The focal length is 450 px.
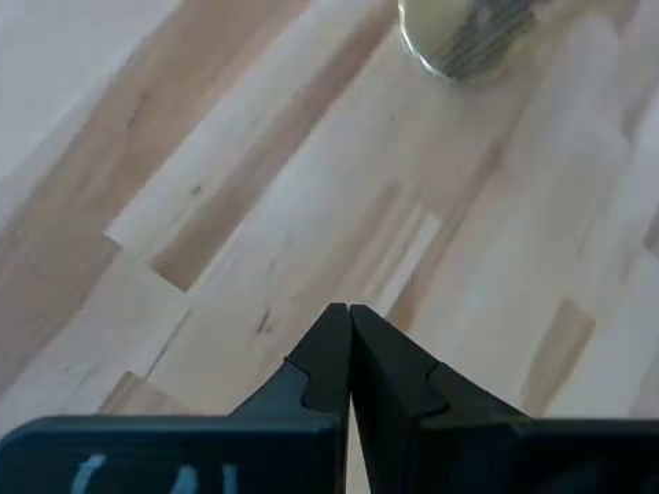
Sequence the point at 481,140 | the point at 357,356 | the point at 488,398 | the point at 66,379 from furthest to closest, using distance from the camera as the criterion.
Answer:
the point at 481,140 → the point at 66,379 → the point at 357,356 → the point at 488,398

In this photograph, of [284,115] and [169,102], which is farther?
[284,115]

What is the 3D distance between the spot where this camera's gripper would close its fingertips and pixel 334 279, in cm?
11.5

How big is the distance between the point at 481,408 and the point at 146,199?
0.572ft

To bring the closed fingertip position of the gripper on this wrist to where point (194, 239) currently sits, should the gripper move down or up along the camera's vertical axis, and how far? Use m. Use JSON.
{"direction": "up", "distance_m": 0.023}

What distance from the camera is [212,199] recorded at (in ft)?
0.676

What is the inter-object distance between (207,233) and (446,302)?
0.133 meters

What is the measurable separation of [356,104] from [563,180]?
14.7cm

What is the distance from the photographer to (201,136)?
207 millimetres

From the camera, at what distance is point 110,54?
19.7 cm

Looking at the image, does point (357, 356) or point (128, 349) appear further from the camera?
point (128, 349)

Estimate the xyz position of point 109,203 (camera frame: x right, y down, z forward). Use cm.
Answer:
(-9.6, -1.9, 18.9)

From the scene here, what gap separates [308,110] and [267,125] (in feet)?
0.079

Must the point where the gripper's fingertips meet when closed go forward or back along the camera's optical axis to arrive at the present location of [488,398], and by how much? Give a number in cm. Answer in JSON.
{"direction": "back", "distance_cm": 4.5}

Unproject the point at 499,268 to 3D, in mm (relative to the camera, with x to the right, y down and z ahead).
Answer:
(98, 12, 262)

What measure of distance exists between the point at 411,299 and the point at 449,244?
0.040 m

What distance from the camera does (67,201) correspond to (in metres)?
0.184

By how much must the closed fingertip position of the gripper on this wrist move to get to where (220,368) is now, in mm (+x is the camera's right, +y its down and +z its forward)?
(-55, 35, 89)

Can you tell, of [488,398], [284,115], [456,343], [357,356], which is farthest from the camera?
[456,343]

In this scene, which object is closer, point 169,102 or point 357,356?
point 357,356

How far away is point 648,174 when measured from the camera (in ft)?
1.043

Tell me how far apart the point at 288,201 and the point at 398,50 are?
4.41 inches

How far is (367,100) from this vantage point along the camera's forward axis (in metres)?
0.242

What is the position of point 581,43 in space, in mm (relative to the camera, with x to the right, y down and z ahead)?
(172, -139, 308)

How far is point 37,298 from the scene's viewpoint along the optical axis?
0.176 m

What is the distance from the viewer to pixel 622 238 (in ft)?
0.989

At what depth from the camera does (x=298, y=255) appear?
0.218m
